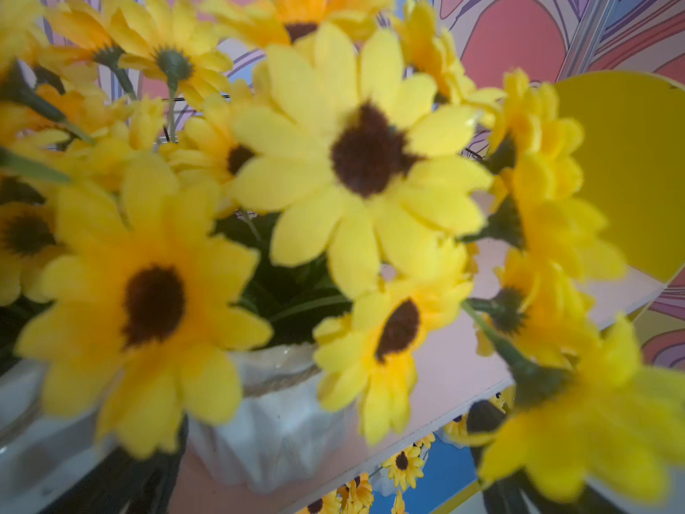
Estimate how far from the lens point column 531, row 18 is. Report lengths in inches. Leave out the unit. 20.9
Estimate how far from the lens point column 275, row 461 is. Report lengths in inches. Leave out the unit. 3.9
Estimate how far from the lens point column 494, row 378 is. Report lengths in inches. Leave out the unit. 6.8
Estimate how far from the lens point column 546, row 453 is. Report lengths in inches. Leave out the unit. 2.4
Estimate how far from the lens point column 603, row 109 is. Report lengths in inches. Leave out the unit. 10.7
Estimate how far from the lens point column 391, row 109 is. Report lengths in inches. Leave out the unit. 2.6
